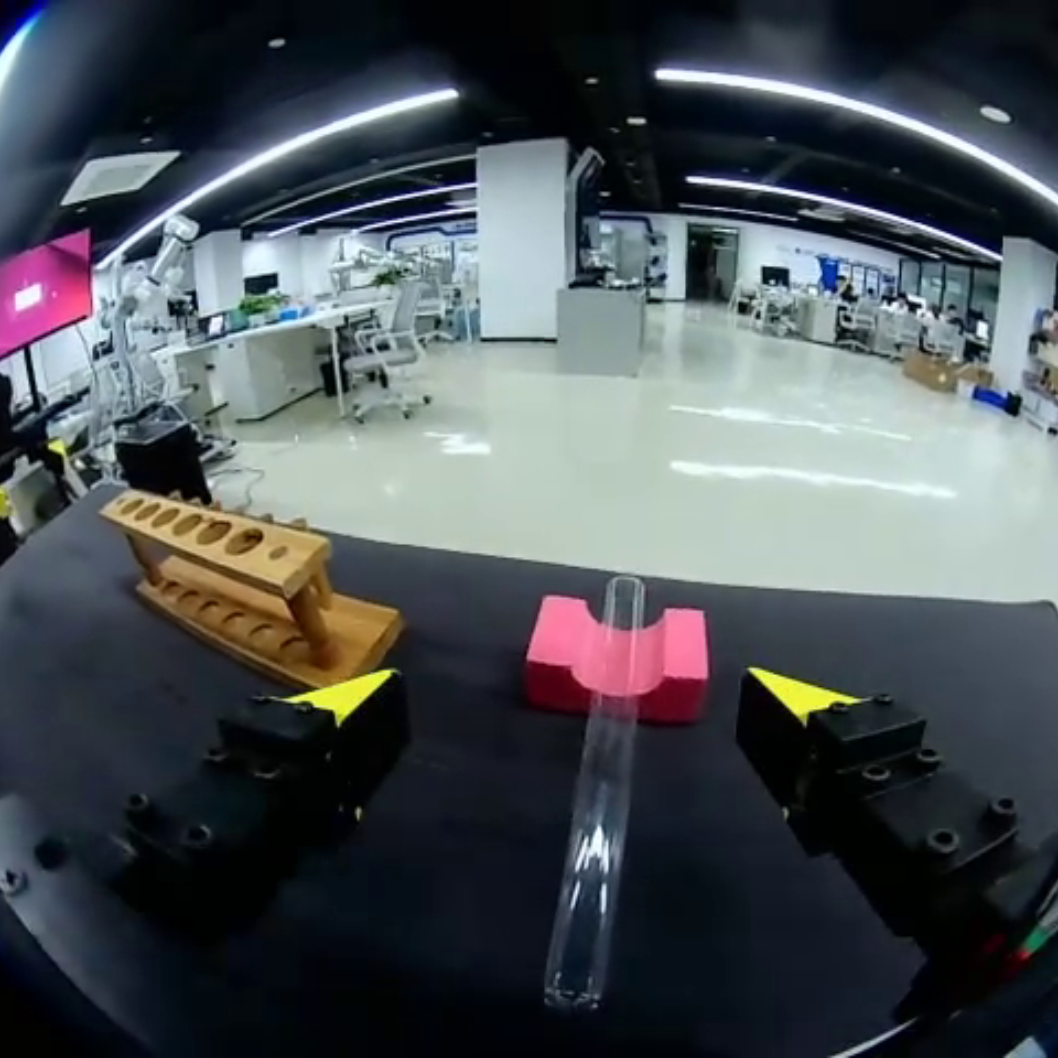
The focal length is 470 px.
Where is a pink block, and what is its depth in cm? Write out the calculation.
Pixel: (567, 671)
Edges: (526, 651), (708, 669)
Span in the image = sqrt((708 - 526)^2 + (669 - 651)^2) = 183 px
Physical span: about 8.0 cm
Depth = focal length * physical span / span in the image = 470 * 8.0 / 183 = 20.5 cm
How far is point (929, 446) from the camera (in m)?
2.803
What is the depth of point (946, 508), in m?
2.016
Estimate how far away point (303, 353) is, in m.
3.227
